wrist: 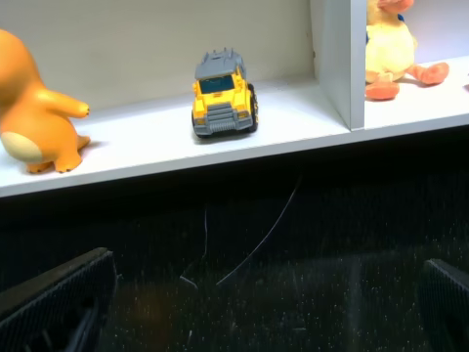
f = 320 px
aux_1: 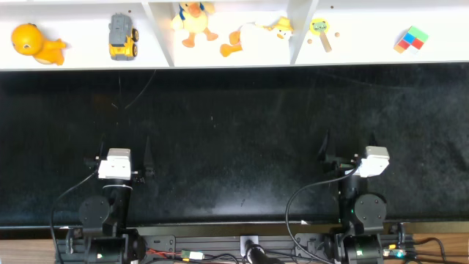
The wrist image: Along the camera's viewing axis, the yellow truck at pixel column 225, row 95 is twelve inches out.
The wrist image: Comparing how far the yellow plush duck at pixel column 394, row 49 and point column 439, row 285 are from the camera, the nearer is point column 439, row 285.
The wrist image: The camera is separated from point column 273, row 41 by sixteen inches.
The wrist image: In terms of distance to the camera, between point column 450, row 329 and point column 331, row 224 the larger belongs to point column 331, row 224.
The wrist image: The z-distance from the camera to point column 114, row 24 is sixteen inches.
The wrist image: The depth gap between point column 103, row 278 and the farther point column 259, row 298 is seven inches.
